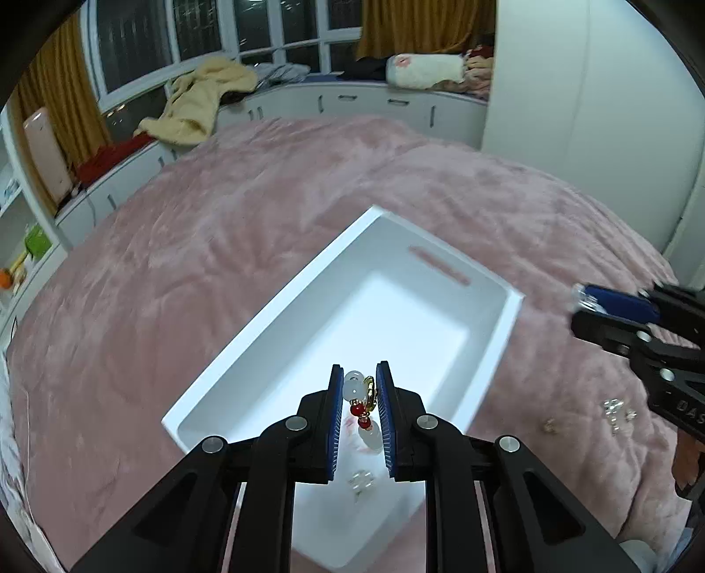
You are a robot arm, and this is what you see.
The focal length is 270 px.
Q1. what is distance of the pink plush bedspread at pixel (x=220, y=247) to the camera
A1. 0.364 meters.

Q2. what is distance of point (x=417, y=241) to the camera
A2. 0.273 meters.

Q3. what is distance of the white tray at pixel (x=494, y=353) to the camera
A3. 0.203 meters.

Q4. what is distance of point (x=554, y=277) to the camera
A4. 0.361 meters.

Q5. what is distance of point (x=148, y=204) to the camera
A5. 0.575 meters.

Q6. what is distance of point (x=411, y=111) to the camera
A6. 1.290 meters.

